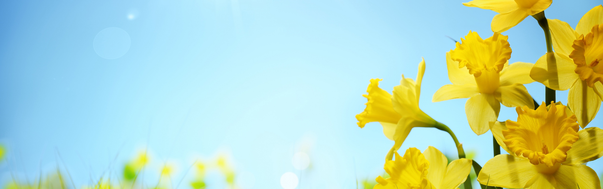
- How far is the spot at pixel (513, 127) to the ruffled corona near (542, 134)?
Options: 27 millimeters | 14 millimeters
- 27 millimeters
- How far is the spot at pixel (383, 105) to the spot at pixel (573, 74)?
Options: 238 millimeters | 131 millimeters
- 131 millimeters
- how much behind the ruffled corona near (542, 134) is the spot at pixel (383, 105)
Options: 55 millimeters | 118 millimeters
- 55 millimeters
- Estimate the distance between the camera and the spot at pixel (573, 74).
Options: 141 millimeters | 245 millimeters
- 245 millimeters
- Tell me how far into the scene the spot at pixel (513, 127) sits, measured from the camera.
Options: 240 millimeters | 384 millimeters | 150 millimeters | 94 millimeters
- 240 millimeters
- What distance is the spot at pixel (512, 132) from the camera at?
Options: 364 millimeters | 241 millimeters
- 241 millimeters
